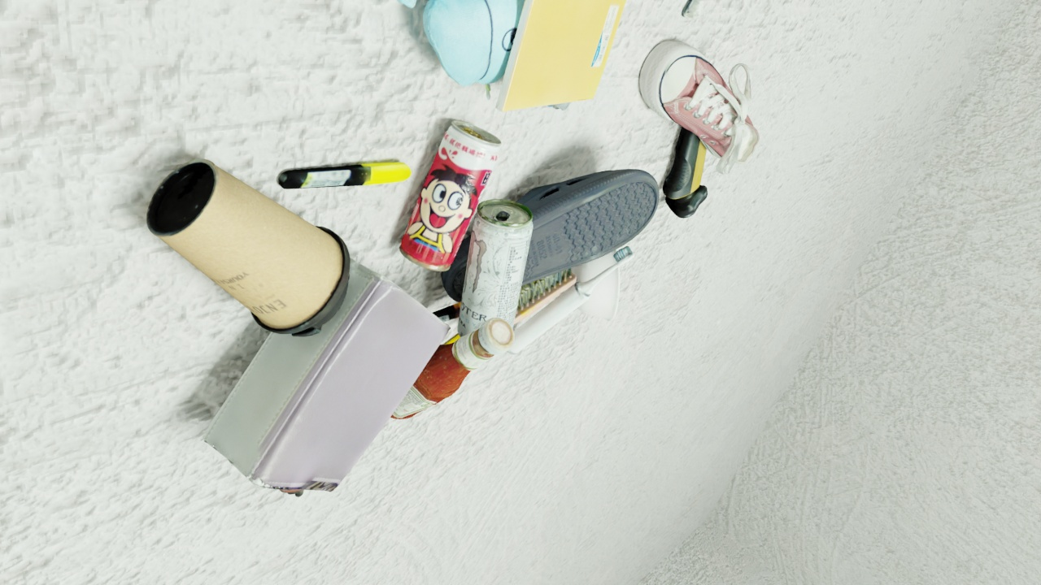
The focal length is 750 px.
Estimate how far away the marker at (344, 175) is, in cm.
61.7
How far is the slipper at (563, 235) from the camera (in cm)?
82.9
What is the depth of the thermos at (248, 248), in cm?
54.5
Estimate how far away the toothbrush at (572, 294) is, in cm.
92.5
